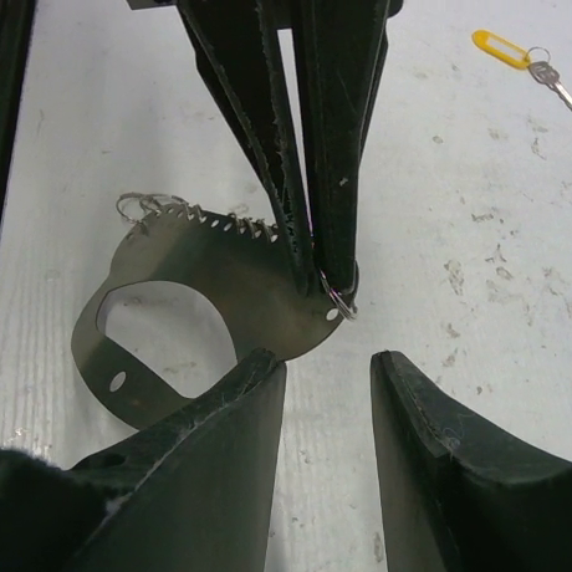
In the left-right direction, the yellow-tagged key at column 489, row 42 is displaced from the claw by 12.1 centimetres right.
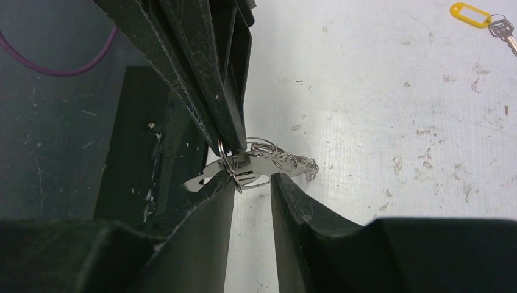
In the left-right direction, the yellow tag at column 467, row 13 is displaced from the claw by 27.3 centimetres right.
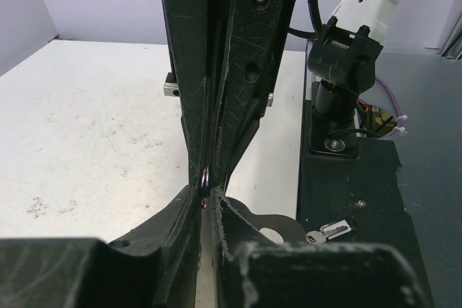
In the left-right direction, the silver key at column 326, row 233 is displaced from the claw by 13.8 centimetres right.
